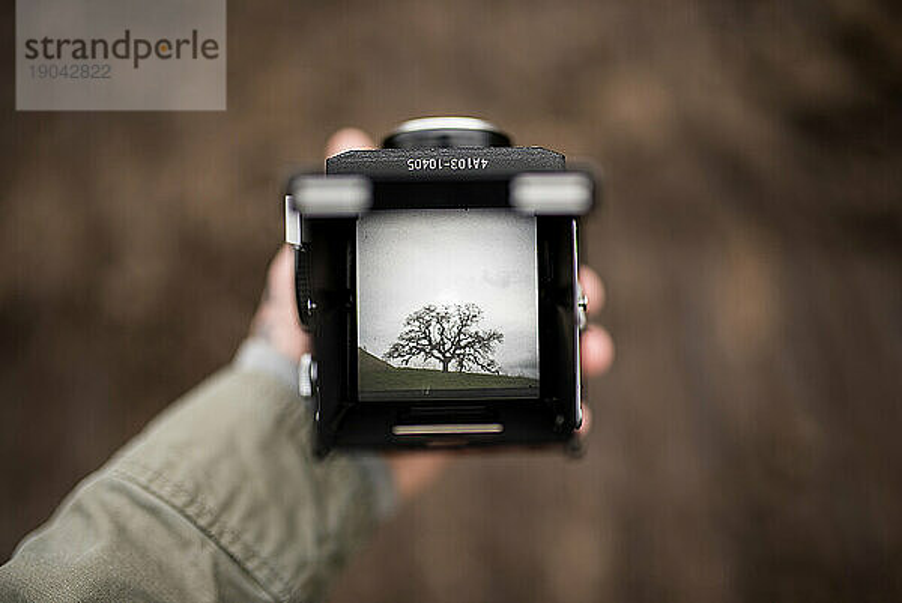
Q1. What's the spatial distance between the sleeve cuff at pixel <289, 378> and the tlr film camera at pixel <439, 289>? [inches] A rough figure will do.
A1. 3in

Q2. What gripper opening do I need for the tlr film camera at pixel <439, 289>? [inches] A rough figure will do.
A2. 4in

